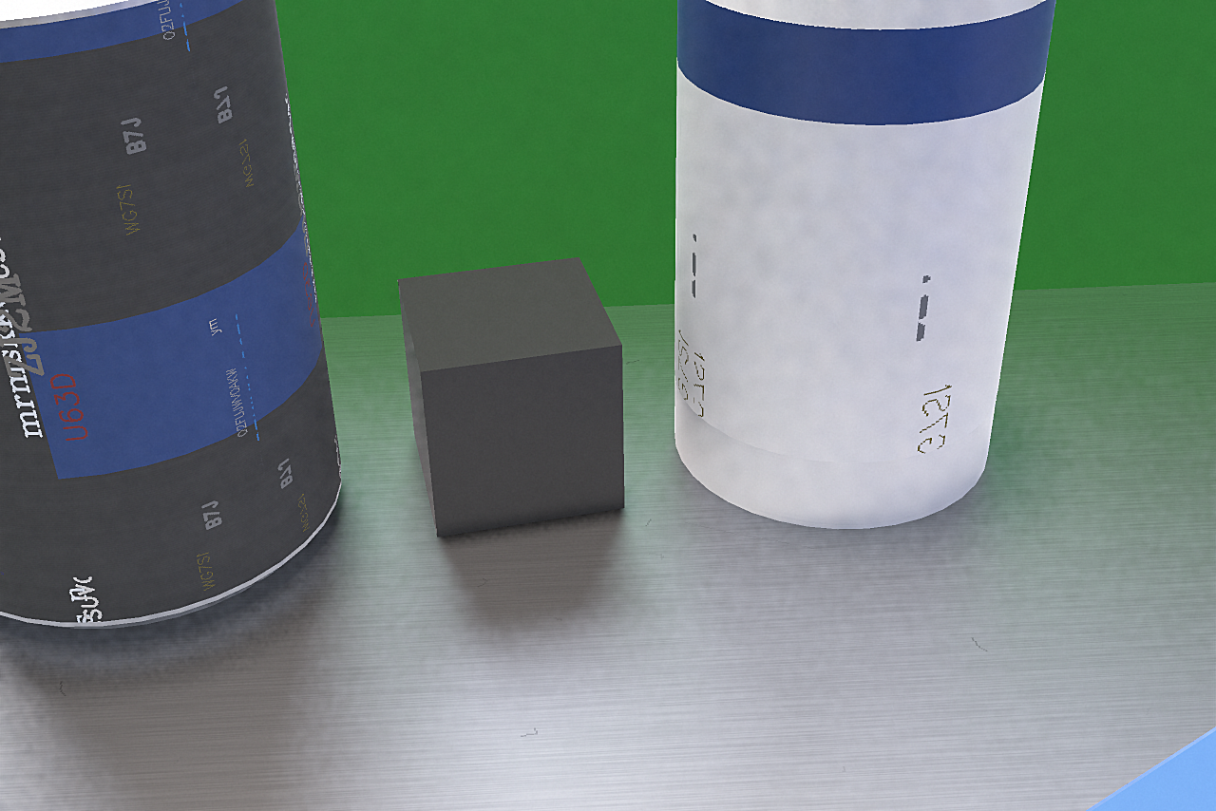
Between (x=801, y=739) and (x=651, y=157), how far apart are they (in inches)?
16.79

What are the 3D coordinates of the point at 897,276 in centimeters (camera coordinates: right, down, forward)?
(4.8, -2.1, 23.8)

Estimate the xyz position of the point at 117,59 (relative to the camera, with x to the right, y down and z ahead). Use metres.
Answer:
(-0.067, -0.047, 0.196)

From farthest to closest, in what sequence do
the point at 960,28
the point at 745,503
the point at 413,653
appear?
the point at 745,503 > the point at 413,653 > the point at 960,28

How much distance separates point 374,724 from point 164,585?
4.4 cm

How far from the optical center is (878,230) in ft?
0.77

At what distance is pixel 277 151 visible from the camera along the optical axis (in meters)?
0.23

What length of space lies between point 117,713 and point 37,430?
4.7 centimetres

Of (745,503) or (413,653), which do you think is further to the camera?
(745,503)

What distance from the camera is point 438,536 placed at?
0.27 metres

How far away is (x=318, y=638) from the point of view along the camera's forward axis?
243 mm

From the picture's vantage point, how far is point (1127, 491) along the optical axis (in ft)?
0.90

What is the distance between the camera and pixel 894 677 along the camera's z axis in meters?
0.23

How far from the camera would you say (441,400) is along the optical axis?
251 millimetres

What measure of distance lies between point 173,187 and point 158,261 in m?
0.01

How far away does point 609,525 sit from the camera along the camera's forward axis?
269 mm

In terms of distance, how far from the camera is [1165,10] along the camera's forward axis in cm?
59.5

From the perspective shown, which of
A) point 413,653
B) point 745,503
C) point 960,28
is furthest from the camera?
point 745,503

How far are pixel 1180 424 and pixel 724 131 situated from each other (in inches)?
4.84

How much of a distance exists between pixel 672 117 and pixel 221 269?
0.41 metres

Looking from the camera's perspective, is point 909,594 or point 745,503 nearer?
point 909,594

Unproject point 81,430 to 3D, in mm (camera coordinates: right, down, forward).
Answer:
(-81, 4, 221)
